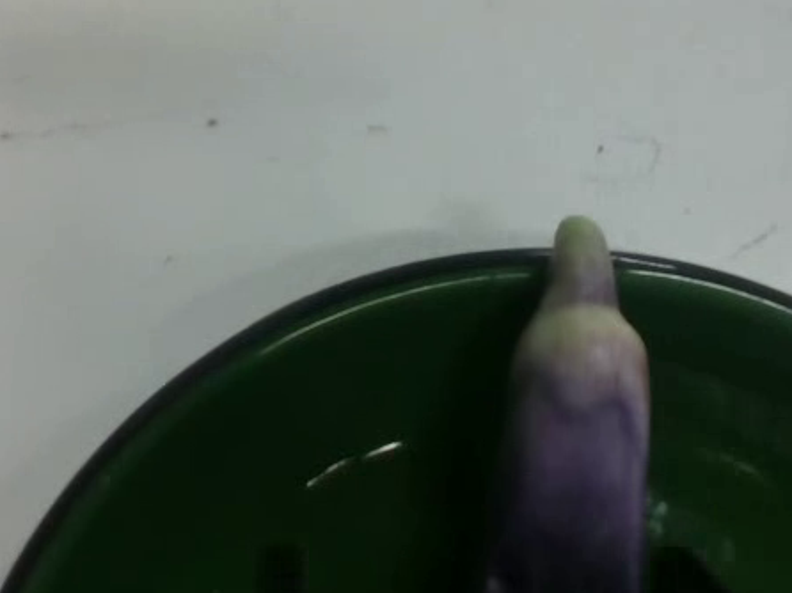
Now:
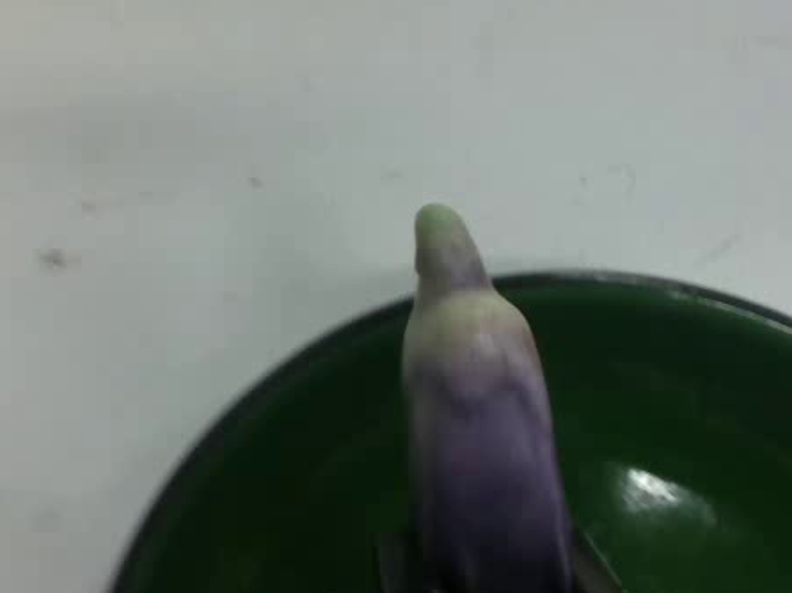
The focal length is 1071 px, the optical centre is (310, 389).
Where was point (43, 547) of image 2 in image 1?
out of view
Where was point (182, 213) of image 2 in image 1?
[121, 154]
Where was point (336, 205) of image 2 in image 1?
[308, 157]
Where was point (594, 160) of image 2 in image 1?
[614, 126]
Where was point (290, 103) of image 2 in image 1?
[260, 32]
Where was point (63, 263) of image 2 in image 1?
out of view
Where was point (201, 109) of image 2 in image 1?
[152, 30]
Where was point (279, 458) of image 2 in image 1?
[221, 460]
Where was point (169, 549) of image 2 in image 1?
[78, 565]
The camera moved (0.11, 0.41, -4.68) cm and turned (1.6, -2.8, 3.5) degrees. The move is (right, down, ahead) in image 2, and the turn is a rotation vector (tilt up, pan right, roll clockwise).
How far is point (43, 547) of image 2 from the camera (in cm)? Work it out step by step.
Match in image 1: out of view, so can't triangulate
Depth: about 27.3 cm
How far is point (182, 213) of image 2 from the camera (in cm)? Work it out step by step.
Match in image 1: (121, 154)
Lens distortion: small
Without the rotation = (121, 154) rotated by (-1.6, 2.8, -3.5) degrees = (163, 197)
Parallax in x = 163 - 182 = -19 px
Pixels from centre = 163 - 310 = -147 px
Depth = (focal length * move right - pixels from centre * move ahead) / parallax = (1071 * 0.11 - (-147) * (-4.68)) / (-19) = (117.81 - 687.96) / (-19) = -570.15 / (-19) = 30.0 cm
